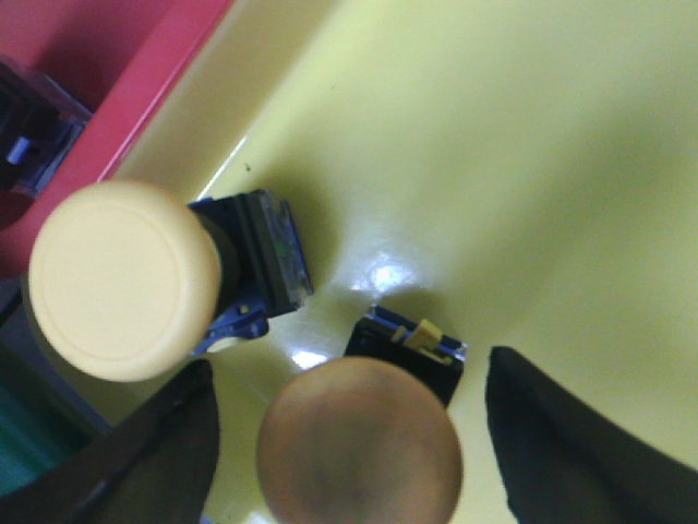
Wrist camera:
Q: If I poke the yellow tray at 483,163 on its right side, will it slide toward the centre of the photo?
A: yes
Q: After the wrist spins the camera 360 degrees about its viewing axis, where does the yellow button at 124,266 appear, right or left?
A: left
